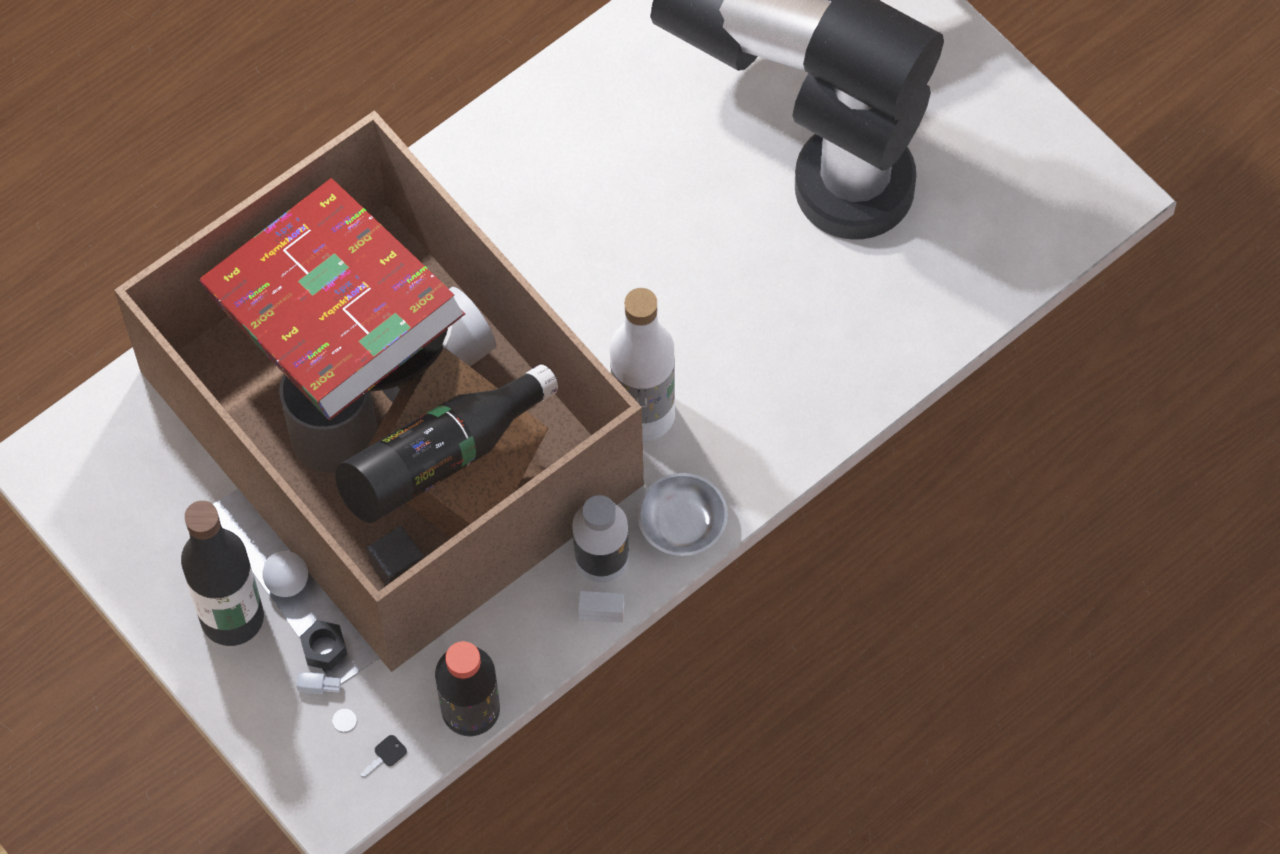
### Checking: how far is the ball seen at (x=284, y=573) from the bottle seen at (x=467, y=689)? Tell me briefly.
About 0.23 m.

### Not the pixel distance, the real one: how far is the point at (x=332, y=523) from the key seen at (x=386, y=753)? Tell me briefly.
Roughly 0.24 m.

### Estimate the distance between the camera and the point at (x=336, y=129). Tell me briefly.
About 4.47 m from the camera.

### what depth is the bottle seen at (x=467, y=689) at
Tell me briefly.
About 3.20 m.

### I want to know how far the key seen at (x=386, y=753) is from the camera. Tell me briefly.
It's about 3.28 m away.

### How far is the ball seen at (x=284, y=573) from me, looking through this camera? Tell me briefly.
I'd say 3.31 m.

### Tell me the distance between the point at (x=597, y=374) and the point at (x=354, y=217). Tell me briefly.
Just about 0.27 m.

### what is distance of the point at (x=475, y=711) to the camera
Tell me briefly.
Its depth is about 3.23 m.

